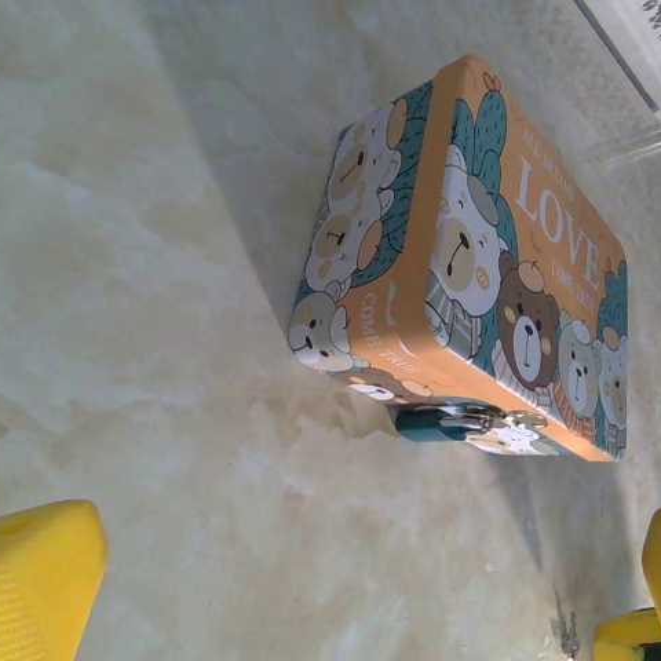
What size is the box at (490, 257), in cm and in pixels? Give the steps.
Actual size ≈ 13.8 cm
Edges: (448, 416), (528, 118)
Size in pixels = √((528 − 448)² + (416 − 118)²) = 309 px
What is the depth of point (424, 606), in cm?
25.9
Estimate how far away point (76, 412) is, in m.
0.160
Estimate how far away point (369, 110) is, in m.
0.278
